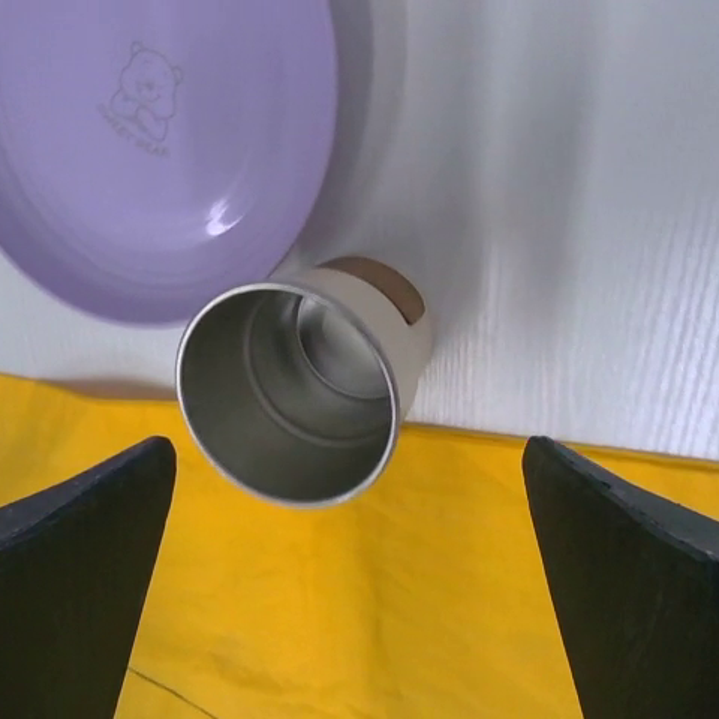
the cup sideways correction ... 24 millimeters to the left.
the purple plate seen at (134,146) forward distance from tips along the approach axis ... 165 millimeters.
lateral correction for the purple plate ... Left.
end effector approach distance the cup ... 90 millimeters.
